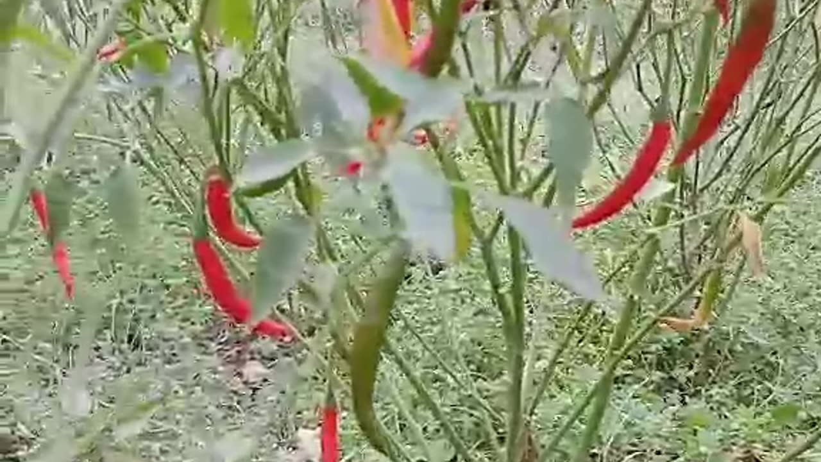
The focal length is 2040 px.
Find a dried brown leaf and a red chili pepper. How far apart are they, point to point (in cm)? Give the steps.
Dried brown leaf: pixel (752, 243), depth ≈ 151.7 cm
Red chili pepper: pixel (228, 288), depth ≈ 141.0 cm
Offset in the image plane ≈ 38.1 cm
Depth offset = 151.7 - 141.0 = 10.7 cm
Straight-line distance = √(offset in the image plane² + depth offset²) = √(38.1² + 10.7²) = 39.6 cm
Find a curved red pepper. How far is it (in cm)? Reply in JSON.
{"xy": [56, 246], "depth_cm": 147.3}
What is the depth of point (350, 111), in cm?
98.6
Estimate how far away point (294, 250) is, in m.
0.992
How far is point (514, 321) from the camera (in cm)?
179.2
